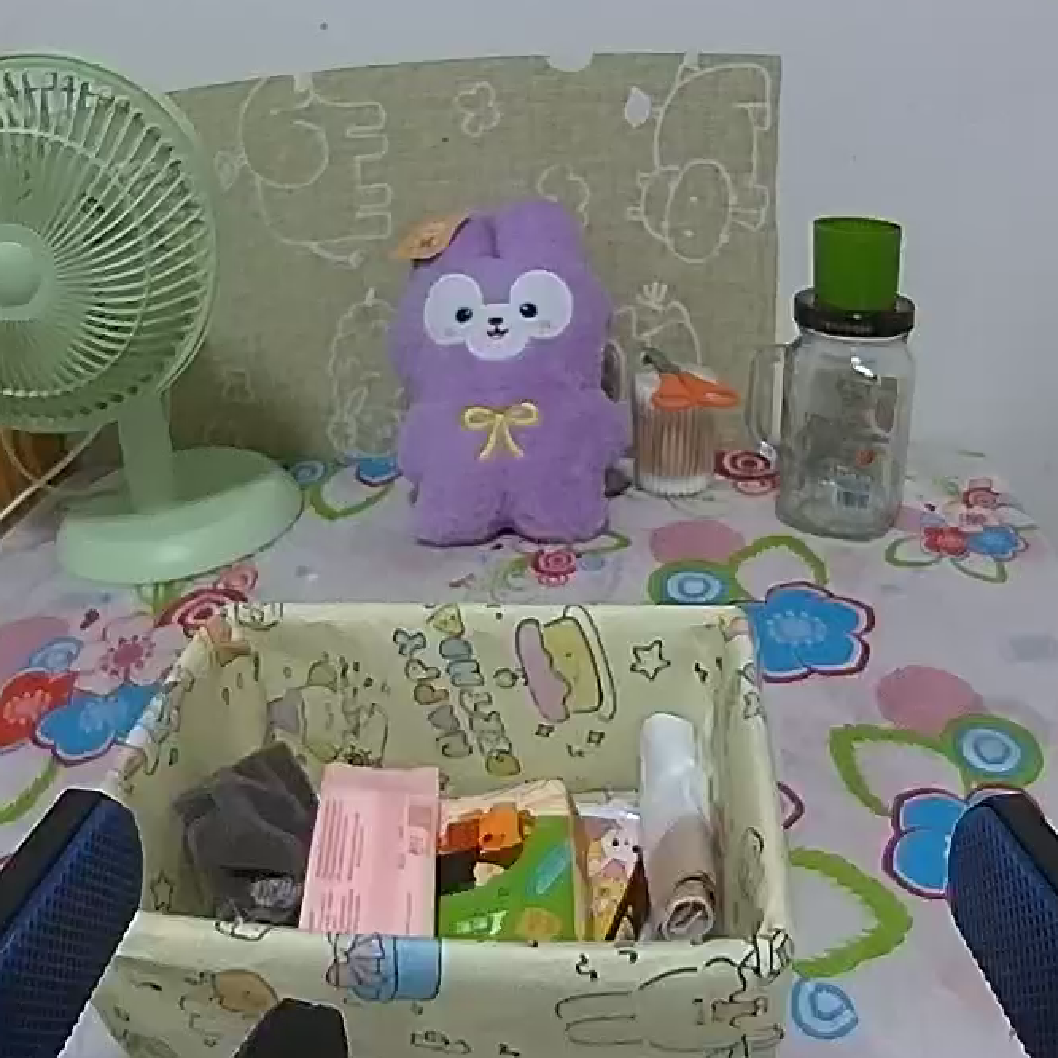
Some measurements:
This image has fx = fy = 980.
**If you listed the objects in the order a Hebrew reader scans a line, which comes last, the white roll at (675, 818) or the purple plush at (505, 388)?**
The purple plush

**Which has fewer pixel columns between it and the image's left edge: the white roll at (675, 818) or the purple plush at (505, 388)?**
The purple plush

